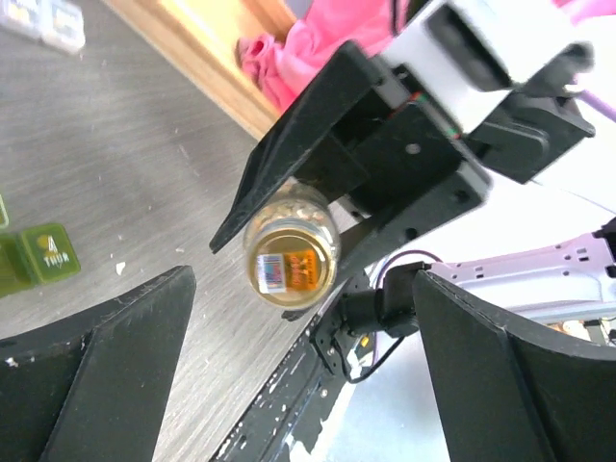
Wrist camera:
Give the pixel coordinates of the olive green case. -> (x=37, y=256)
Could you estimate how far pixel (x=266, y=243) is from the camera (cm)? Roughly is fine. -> 16 centimetres from the camera.
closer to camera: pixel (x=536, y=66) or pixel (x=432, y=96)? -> Pixel (x=536, y=66) is nearer.
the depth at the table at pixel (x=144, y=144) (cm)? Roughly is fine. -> About 38 centimetres from the camera.
